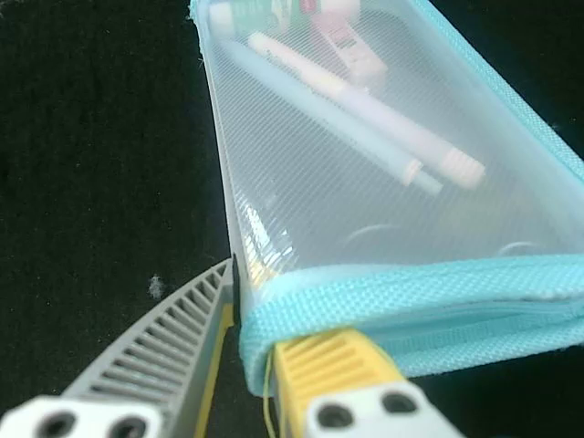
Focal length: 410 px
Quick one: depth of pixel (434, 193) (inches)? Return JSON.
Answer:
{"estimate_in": 8.7}
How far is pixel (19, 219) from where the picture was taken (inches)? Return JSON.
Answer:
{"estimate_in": 9.8}
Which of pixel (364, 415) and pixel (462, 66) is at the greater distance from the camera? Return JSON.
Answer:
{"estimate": "pixel (462, 66)"}
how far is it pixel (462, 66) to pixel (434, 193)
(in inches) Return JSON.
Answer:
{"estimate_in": 3.2}
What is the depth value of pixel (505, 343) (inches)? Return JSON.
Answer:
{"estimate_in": 5.3}
